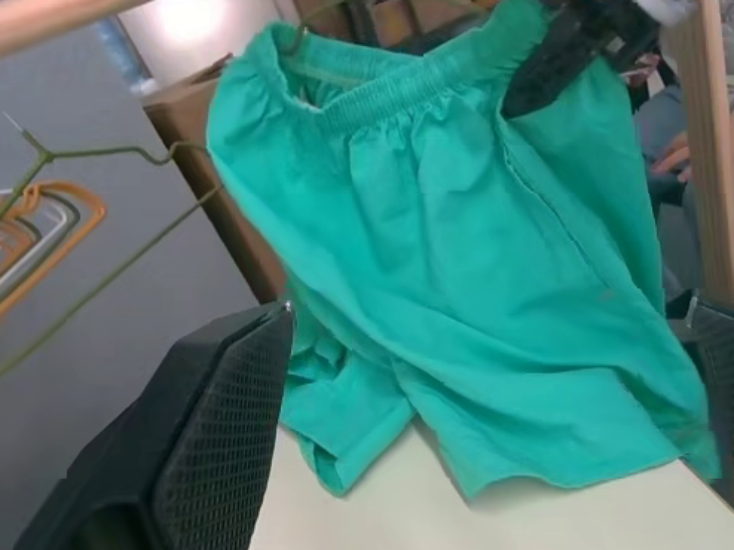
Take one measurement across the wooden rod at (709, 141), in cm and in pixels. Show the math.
Real span ≈ 4.1 cm
Endpoints: (689, 144), (730, 140)
Apparent span = √((730 - 689)² + (144 - 140)²) = 41 px
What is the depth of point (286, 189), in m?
0.367
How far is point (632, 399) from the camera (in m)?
0.338
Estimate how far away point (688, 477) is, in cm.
28.3
